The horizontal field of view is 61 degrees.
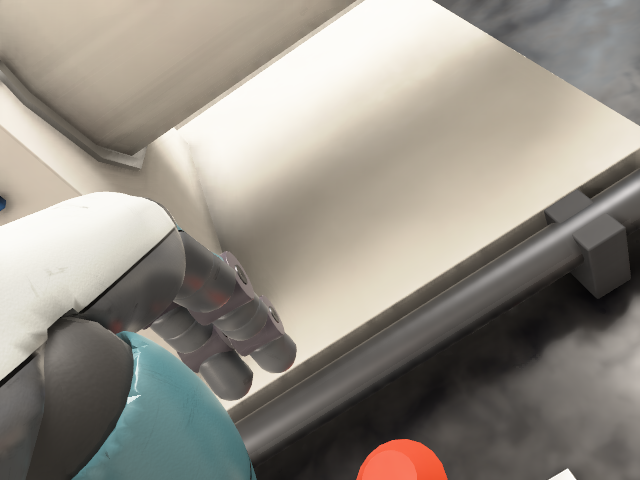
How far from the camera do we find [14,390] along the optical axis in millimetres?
77

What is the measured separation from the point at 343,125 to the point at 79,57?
14.30 inches

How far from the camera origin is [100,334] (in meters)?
0.096

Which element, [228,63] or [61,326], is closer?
[61,326]

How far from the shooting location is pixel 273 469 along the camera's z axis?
1.810ft

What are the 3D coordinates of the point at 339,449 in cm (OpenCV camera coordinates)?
(1.9, 20.4, 53.2)

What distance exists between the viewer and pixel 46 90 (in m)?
0.417

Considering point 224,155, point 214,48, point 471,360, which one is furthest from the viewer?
point 224,155

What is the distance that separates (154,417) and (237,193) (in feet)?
2.110

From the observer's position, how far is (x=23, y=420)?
0.076m

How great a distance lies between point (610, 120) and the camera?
0.517m

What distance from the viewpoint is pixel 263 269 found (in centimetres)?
61.3

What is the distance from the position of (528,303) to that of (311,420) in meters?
0.237

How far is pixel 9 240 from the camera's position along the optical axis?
3.80 inches

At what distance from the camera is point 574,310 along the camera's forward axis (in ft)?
1.666

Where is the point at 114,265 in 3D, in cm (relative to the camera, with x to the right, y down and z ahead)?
(-4.2, 0.5, 11.2)

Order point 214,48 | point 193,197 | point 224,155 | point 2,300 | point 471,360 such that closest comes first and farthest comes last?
1. point 2,300
2. point 214,48
3. point 471,360
4. point 193,197
5. point 224,155

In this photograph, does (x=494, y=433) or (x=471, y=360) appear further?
(x=471, y=360)

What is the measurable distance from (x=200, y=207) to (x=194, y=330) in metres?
0.482

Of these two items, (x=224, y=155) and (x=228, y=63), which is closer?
(x=228, y=63)

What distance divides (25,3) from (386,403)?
1.487 ft

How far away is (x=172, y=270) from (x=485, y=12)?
2.787 ft

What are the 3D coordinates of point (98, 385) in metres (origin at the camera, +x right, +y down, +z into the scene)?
(-0.036, 0.023, 0.088)
